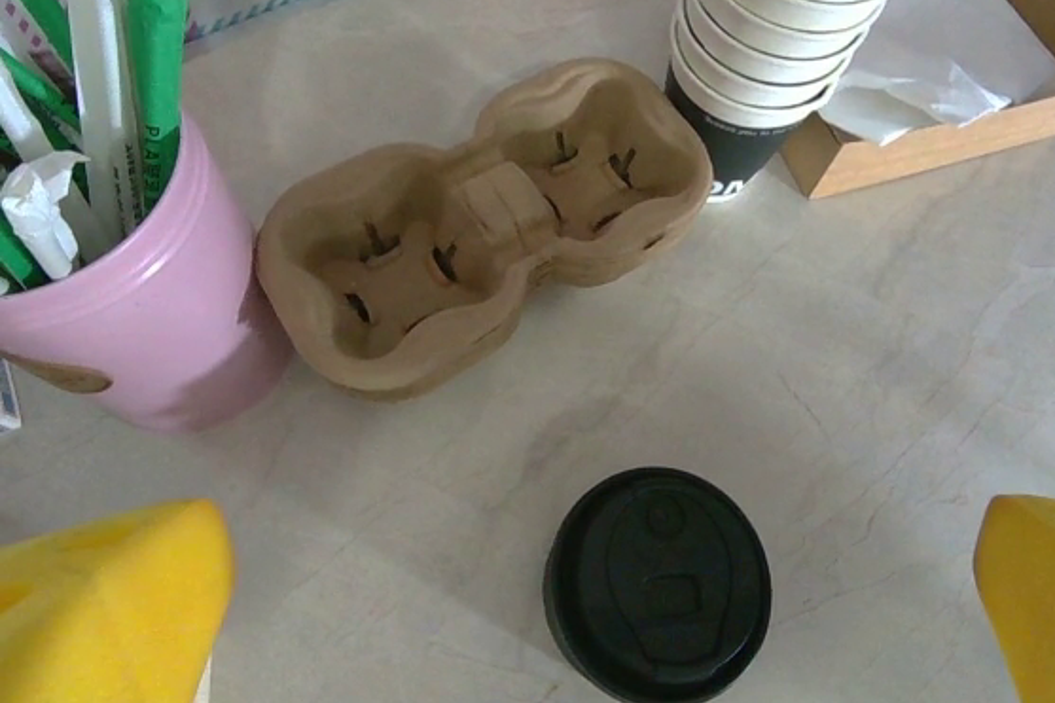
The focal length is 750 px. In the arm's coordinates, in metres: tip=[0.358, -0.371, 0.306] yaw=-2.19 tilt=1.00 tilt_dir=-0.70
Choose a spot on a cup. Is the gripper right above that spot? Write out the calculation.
Cup: pixel (161, 330)
Going straight down, the gripper lands at: (525, 655)
Error right in the image ~ -0.148 m
Error up in the image ~ 0.106 m
Image right, in the arm's axes = (cos(yaw), sin(yaw)) = (cos(-2.19), sin(-2.19)) = (-0.580, -0.814)
Image up, in the arm's axes = (-sin(yaw), cos(yaw)) = (0.814, -0.580)
Move = error right * image right + error up * image up = -0.148 * (-0.580, -0.814) + 0.106 * (0.814, -0.580) = (0.172, 0.059) m
Goal = tip + move = (0.358, -0.371) + (0.172, 0.059) = (0.530, -0.312) m
Length of the move = sqrt(0.172**2 + 0.059**2) = 0.182 m
Lined up (within 0.02 m)? 0.182 >= 0.02, so no
